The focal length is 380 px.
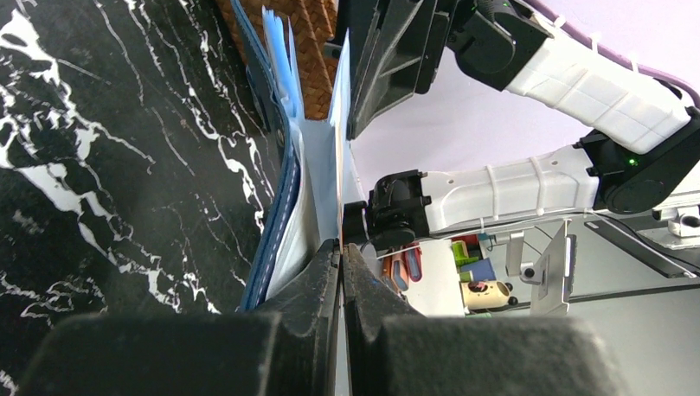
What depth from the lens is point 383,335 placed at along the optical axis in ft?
0.11

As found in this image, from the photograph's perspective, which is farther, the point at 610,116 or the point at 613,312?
the point at 613,312

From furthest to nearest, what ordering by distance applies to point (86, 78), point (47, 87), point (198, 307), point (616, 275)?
point (616, 275) > point (198, 307) > point (86, 78) > point (47, 87)

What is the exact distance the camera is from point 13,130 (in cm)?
15.7

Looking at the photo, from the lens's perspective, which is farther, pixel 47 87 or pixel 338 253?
pixel 47 87

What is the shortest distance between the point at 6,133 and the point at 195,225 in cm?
12.4

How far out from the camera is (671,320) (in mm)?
2658

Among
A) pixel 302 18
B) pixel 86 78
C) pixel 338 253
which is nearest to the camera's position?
pixel 338 253

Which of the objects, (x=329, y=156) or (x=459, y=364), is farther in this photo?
(x=329, y=156)

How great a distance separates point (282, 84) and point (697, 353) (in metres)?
3.51

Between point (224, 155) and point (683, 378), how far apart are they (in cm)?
332.1

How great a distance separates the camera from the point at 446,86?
69.3 cm

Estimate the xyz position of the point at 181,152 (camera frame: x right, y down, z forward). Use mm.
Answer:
(-119, -32, 262)

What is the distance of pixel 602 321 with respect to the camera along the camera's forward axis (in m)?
2.73

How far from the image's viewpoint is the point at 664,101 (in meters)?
0.34

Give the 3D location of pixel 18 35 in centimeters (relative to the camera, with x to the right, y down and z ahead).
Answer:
(-15.0, -7.3, 16.7)

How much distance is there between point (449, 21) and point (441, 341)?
23.4 centimetres

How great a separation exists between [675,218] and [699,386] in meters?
2.54

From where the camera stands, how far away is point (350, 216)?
1.633 ft

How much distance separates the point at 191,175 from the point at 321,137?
16.5cm

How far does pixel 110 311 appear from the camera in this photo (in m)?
0.18

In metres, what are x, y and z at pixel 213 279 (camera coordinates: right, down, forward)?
(-0.100, 0.060, 0.271)

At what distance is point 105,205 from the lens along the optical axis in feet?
0.64
